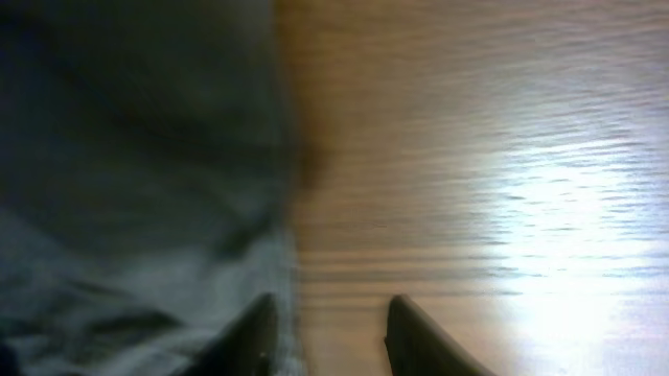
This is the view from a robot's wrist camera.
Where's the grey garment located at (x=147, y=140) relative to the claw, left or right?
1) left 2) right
1) left

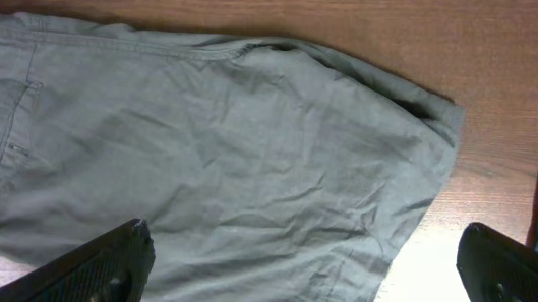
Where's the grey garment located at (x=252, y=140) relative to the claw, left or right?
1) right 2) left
2) left

